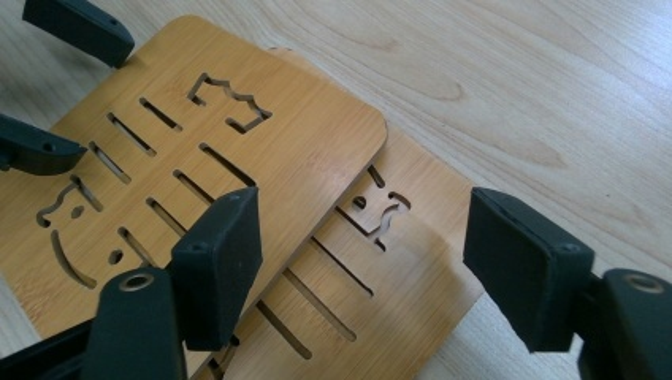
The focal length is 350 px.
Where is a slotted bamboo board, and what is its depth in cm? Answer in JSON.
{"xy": [236, 122], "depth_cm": 14.9}
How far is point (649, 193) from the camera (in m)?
0.133
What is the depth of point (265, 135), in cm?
13.7
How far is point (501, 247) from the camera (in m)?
0.081
